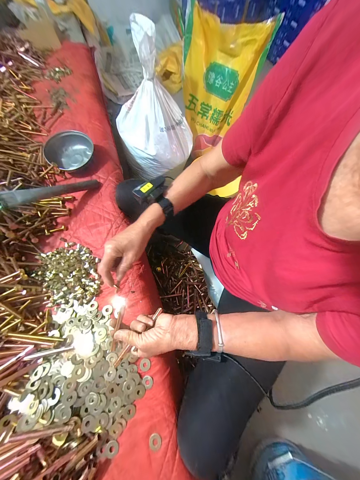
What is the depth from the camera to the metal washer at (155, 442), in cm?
28.0
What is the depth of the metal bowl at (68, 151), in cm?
50.7
